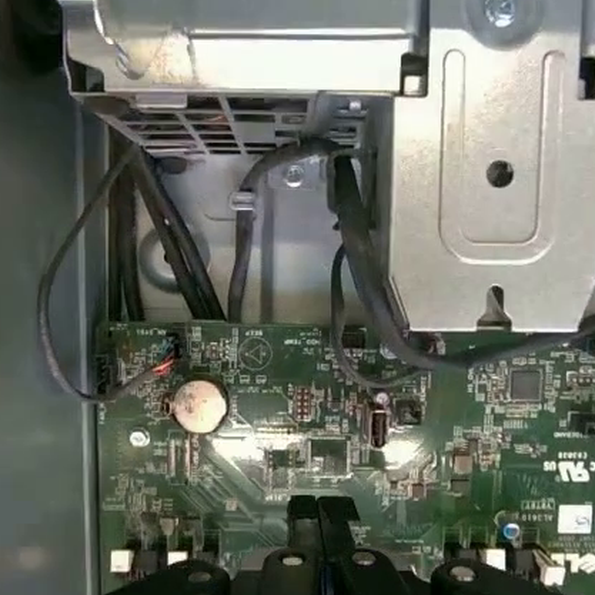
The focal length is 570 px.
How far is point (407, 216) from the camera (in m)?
0.127
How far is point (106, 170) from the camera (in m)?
0.211
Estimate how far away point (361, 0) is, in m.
0.115
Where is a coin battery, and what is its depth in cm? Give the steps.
Position in the image: (199, 404)
Opposite edges: (180, 385), (218, 424)
Size in the image = √((218 − 180)² + (424 − 385)²) = 54 px
Real size ≈ 2.0 cm
Depth = focal length × real size ÷ size in the image = 570 × 2.0 ÷ 54 = 21.1 cm
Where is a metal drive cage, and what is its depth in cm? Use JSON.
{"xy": [501, 167], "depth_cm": 12.7}
